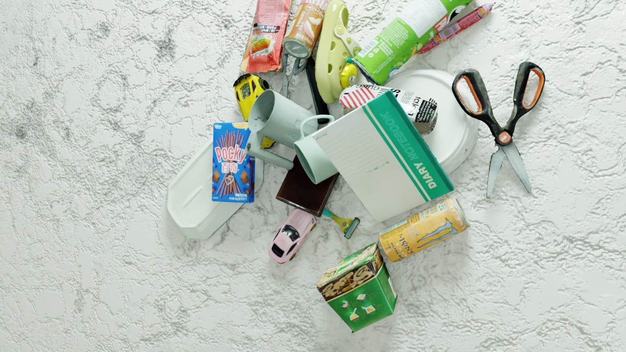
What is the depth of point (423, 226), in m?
0.73
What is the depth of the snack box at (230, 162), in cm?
87.9
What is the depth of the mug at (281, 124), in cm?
82.6
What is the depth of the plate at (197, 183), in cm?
93.8
